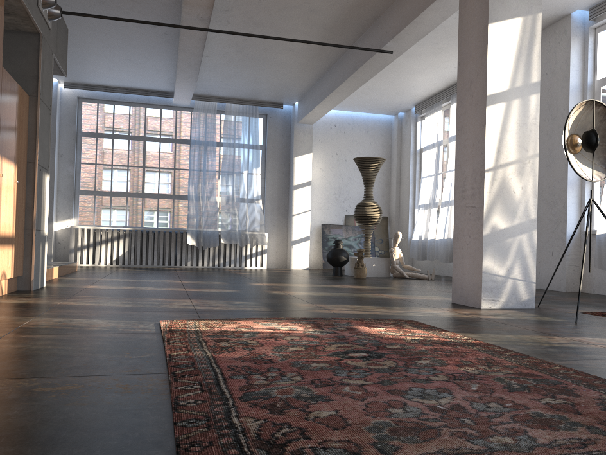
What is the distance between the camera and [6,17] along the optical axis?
18.9 ft

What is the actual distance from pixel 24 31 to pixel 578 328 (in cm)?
602

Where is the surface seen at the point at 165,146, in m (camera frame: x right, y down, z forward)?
(-3.17, -1.88, 13.31)

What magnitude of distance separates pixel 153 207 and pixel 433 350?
1111 centimetres

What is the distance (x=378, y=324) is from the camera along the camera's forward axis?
3.90m

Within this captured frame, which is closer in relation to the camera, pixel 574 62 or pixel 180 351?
pixel 180 351

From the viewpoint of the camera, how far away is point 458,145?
583cm

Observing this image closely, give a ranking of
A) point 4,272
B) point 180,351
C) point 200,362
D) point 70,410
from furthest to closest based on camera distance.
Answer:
1. point 4,272
2. point 180,351
3. point 200,362
4. point 70,410

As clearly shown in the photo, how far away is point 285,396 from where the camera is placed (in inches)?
77.9

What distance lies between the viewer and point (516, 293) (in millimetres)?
5370

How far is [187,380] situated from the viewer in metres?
2.19

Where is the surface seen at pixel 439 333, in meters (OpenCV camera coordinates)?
(0.87, 0.67, 3.56)

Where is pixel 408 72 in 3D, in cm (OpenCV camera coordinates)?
(204, -300, 1100)

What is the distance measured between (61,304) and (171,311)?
1.00 meters

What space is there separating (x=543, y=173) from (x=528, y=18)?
11.7ft

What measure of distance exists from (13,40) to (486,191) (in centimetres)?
508

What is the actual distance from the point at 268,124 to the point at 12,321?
1071 centimetres

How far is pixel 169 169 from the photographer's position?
13.3 m

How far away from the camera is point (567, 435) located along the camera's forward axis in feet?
5.28

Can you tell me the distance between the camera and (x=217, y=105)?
44.8 ft

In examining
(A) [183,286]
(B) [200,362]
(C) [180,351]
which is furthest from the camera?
(A) [183,286]

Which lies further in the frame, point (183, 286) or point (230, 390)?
point (183, 286)
